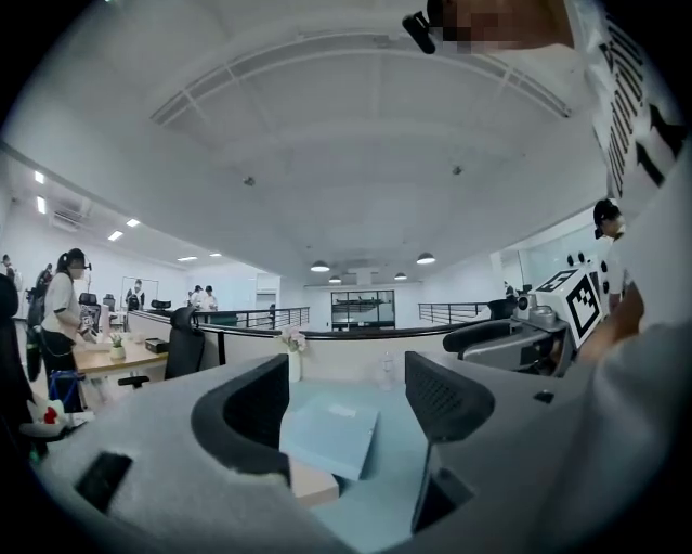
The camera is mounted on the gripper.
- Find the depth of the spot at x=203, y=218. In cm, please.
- The distance from the camera to the spot at x=203, y=218 is 213.1 cm.
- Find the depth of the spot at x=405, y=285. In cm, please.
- The distance from the camera to the spot at x=405, y=285 is 784.6 cm.
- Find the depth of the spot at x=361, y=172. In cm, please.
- The distance from the camera to the spot at x=361, y=172 is 277.5 cm.
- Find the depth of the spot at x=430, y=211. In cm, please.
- The distance from the camera to the spot at x=430, y=211 is 380.6 cm.
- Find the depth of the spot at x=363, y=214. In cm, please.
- The distance from the camera to the spot at x=363, y=214 is 397.3 cm.
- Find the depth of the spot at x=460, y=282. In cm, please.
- The distance from the camera to the spot at x=460, y=282 is 482.5 cm.
